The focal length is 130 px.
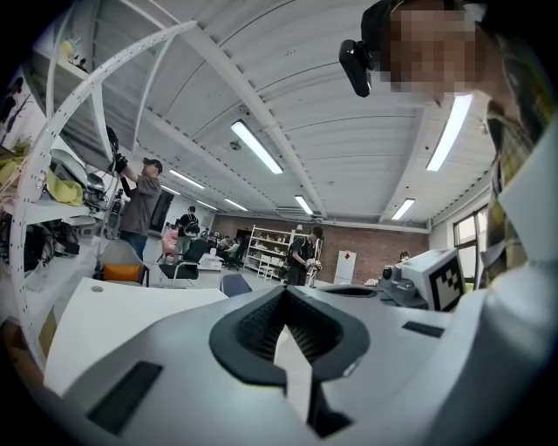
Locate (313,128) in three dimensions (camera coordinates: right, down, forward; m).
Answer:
(0.479, -1.373, 1.675)

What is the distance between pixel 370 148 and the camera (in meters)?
1.678

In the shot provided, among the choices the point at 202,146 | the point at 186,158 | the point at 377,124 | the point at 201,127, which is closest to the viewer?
the point at 377,124

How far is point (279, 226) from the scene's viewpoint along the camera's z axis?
5238mm

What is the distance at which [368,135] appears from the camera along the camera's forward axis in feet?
4.871

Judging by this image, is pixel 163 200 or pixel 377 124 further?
pixel 163 200

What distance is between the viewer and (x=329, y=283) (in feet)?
13.841

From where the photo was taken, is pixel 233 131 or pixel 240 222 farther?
pixel 240 222

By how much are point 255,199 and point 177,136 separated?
3330 millimetres

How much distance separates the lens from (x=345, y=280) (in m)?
3.579

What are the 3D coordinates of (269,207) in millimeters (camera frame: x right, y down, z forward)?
(-429, -552, 5154)

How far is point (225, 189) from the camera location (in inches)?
187.02

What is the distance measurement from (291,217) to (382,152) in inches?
152.42

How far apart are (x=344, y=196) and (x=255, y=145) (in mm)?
2639

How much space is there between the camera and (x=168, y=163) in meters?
3.410

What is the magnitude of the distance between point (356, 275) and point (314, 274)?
1.440m

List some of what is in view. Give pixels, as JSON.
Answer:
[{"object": "table", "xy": [96, 319]}]

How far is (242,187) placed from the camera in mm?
3993
